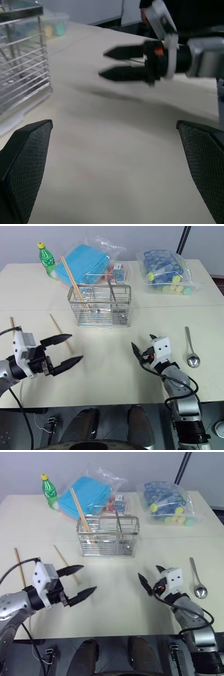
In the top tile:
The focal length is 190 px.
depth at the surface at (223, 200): 7 centimeters
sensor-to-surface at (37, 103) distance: 30 centimeters
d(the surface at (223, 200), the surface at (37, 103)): 29 centimeters
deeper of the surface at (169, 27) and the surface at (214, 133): The surface at (169, 27)
